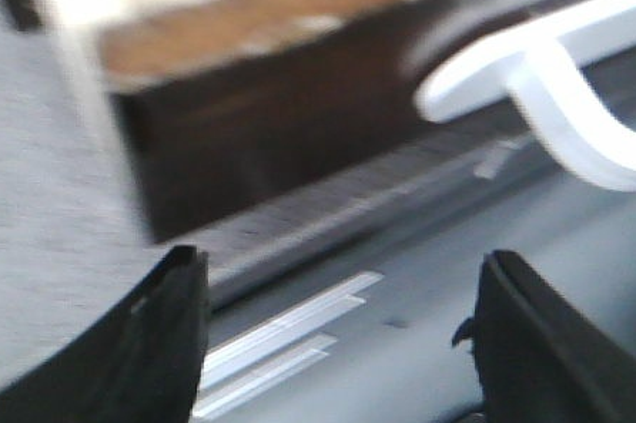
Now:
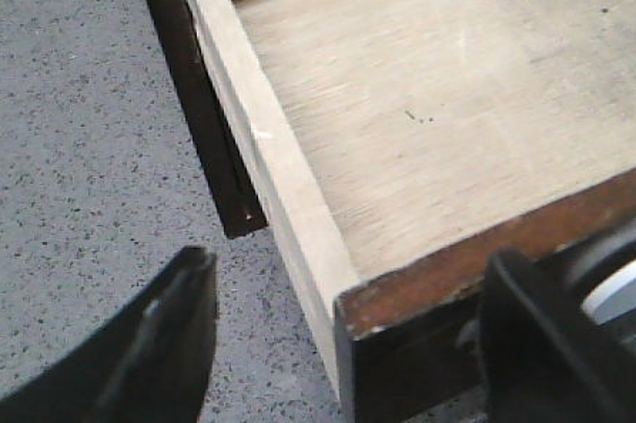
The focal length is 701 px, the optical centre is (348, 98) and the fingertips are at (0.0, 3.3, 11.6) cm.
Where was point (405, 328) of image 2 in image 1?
[197, 86]
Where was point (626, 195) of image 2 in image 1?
out of view
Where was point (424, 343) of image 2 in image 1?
[228, 118]
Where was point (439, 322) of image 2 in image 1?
[244, 85]
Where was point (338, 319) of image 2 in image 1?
[90, 63]
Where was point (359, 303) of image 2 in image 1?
[119, 41]
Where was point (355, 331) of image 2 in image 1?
[110, 82]
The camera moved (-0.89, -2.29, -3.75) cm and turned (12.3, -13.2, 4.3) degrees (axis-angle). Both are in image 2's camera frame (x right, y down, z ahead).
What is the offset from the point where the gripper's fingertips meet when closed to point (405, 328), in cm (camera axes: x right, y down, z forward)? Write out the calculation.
Same point in image 1: (197, 86)
Lens distortion: small
Without the rotation = (197, 86) rotated by (-12.3, 13.2, -4.3) degrees = (365, 243)
Parallax in y = 243 − 328 = -85 px
Pixels from centre = 243 − 98 = 145 px
Depth = (focal length × move down − pixels from centre × move ahead) ÷ parallax = (701 × (-2.29) − 145 × (-3.75)) ÷ (-85) = (-1605.29 − (-543.75)) ÷ (-85) = -1061.54 ÷ (-85) = 12.5 cm
Right of the camera = (x − centre x) × depth ÷ focal length = (405 − 348) × 12.5 ÷ 701 = 1.0 cm
Down from the camera = (y − centre y) × depth ÷ focal length = (328 − 98) × 12.5 ÷ 701 = 4.1 cm
Offset = (right, down, depth) − fingertips = (1.0, 4.1, 12.5) − (0.0, 3.3, 11.6) = (1.0, 0.8, 0.9) cm
Between the fingers? maybe
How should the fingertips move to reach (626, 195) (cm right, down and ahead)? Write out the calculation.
Same point in image 1: out of view, so can't triangulate
Depth ≈ 13.7 cm
Right of the camera = (x − centre x) × depth ÷ focal length = (626 − 348) × 13.7 ÷ 701 = 5.4 cm
Down from the camera = (y − centre y) × depth ÷ focal length = (195 − 98) × 13.7 ÷ 701 = 1.9 cm
Offset = (right, down, depth) − fingertips = (5.4, 1.9, 13.7) − (0.0, 3.3, 11.6) = (5.4, -1.4, 2.1) cm
Between the fingers? no
